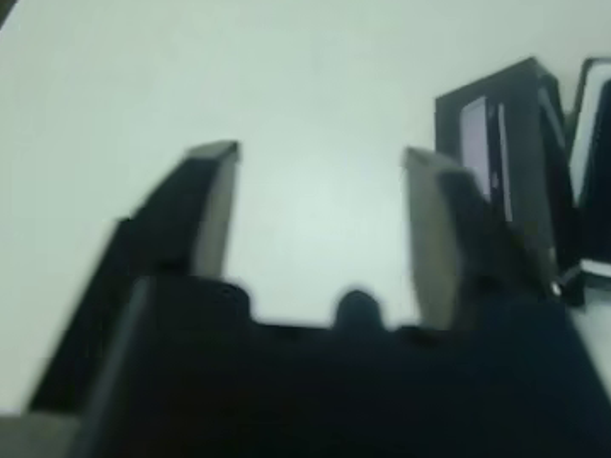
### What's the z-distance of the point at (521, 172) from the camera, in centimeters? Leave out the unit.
22.0

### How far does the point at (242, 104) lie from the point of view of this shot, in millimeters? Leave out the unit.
353

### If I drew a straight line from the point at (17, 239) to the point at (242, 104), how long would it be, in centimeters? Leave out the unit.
22.8

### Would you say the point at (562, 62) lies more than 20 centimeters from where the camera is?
yes

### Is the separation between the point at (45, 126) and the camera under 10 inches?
no

